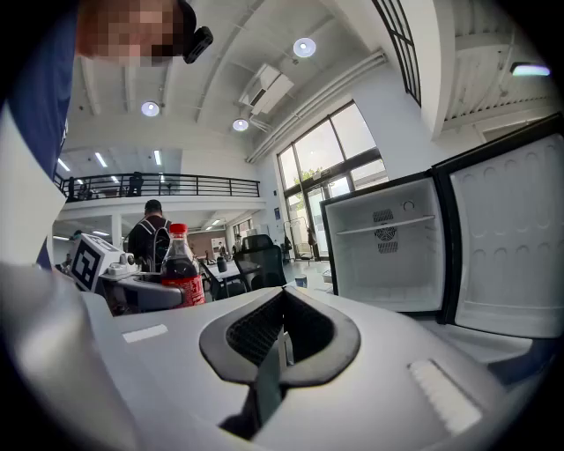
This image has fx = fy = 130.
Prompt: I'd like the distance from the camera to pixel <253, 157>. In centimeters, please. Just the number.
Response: 534.7

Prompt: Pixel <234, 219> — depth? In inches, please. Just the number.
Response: 253.7

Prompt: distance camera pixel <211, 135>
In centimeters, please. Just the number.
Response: 437.1

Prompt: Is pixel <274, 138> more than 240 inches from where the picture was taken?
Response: No.

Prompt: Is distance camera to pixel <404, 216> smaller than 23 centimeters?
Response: No.

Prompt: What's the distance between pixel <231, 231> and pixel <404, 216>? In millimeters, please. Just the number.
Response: 6715

